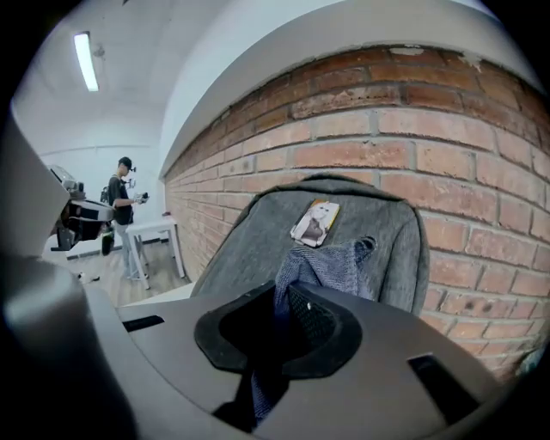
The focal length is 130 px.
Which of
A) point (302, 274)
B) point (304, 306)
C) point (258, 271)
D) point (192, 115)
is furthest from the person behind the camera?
point (192, 115)

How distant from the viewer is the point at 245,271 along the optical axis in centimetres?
14.7

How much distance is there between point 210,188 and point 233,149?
25.1 cm

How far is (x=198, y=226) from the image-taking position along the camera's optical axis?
753 mm

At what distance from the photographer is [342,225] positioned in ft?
0.460

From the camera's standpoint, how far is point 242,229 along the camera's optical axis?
20.5 centimetres

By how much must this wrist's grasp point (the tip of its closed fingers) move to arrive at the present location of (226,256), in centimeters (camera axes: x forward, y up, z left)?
(7.3, -0.3, 7.3)

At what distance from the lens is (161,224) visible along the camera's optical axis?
1229mm

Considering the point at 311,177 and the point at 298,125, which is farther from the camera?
the point at 298,125

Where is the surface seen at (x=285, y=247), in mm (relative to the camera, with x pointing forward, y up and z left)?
(153, -35, -6)

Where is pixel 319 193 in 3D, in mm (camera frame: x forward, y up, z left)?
(190, 38, -58)

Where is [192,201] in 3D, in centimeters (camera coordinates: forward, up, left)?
(78.3, 11.7, 59.7)

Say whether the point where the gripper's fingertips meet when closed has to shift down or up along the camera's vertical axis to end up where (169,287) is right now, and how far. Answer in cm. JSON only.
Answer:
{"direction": "down", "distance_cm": 81.9}

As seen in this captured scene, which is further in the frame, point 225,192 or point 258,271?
point 225,192

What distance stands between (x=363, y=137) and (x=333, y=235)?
0.189m

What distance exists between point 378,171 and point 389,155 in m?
0.033

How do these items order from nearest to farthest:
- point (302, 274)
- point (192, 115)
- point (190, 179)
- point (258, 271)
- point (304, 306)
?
point (304, 306), point (302, 274), point (258, 271), point (192, 115), point (190, 179)

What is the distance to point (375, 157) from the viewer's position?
7.06 inches

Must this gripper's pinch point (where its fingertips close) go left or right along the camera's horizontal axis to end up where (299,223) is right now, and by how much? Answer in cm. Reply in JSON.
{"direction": "right", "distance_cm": 3.1}

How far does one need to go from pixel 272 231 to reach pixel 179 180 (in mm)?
1407

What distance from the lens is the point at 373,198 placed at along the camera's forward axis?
14.1 cm

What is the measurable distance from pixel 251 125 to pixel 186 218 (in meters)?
0.993

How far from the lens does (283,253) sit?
0.148 metres

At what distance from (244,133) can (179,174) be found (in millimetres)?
1134

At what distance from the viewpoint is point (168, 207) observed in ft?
6.127

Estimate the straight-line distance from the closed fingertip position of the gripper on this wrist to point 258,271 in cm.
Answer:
4.0

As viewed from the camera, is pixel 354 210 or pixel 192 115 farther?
pixel 192 115
